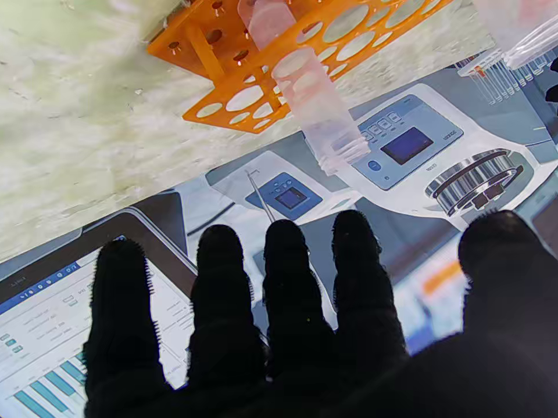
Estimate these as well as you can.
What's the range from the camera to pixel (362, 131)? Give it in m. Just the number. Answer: 0.741
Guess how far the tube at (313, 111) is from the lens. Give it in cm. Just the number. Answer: 18.6
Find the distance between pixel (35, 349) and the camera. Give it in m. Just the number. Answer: 0.523
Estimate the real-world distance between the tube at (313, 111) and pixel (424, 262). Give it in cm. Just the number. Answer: 61.4
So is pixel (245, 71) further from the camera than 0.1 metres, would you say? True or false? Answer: true
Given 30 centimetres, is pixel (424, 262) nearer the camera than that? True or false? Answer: false
